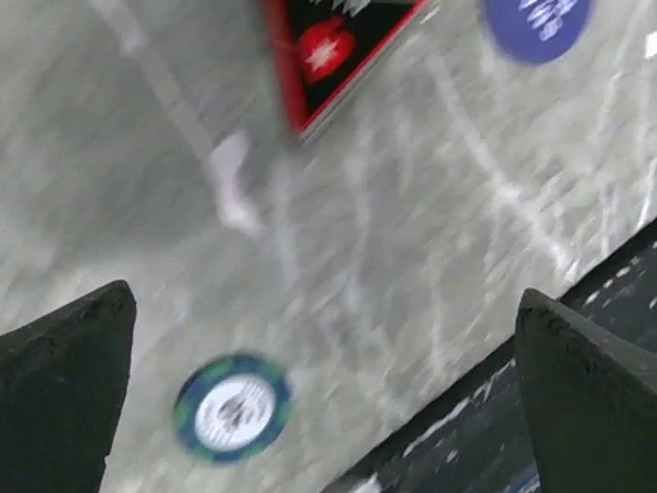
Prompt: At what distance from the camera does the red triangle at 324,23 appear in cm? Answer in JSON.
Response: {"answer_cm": 18.9}

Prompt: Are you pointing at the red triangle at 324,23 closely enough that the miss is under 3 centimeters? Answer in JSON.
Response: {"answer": true}

